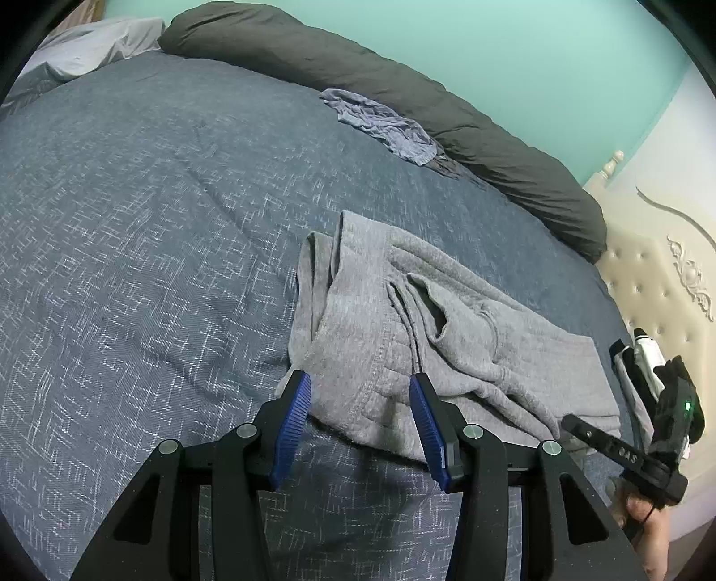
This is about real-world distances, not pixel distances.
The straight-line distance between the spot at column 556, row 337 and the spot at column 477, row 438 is 13.3 inches.
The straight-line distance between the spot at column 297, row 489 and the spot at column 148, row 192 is 10.2 inches.
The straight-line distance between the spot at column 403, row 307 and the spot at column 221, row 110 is 16.5 inches.
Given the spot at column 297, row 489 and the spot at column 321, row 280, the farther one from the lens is the spot at column 321, row 280.
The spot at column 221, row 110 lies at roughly 12.4 inches from the camera.
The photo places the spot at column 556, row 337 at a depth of 12.2 inches.
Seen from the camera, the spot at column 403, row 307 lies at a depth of 6.7 inches.
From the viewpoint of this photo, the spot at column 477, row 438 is 2.7 inches away.
